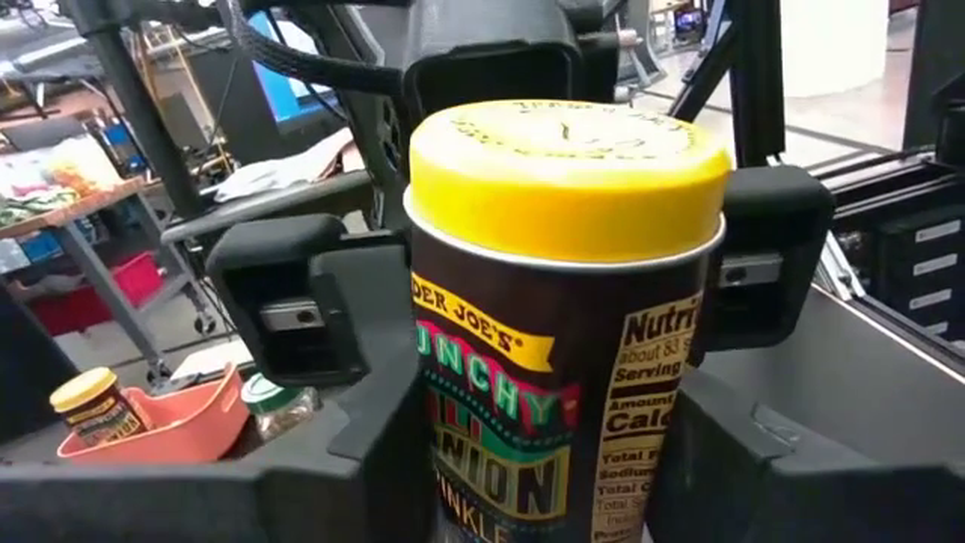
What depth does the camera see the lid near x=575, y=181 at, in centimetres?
approx. 5.9 centimetres

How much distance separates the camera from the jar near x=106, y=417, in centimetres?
approx. 45.0 centimetres

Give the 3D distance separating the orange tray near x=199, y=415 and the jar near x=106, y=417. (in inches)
approx. 3.5 inches

